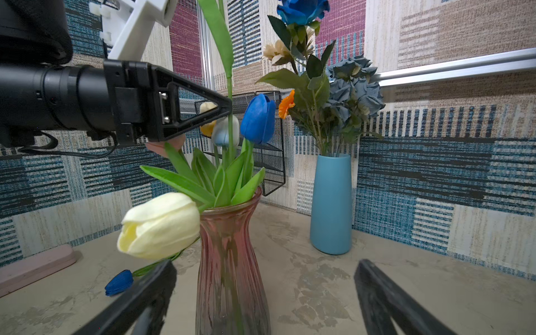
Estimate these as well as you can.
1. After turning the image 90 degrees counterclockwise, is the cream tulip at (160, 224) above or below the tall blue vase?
Below
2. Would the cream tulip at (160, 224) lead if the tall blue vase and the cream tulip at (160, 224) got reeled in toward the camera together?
Yes
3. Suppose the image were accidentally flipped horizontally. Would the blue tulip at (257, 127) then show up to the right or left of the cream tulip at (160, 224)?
Left
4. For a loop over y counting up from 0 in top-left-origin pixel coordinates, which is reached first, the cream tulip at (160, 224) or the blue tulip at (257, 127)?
The blue tulip
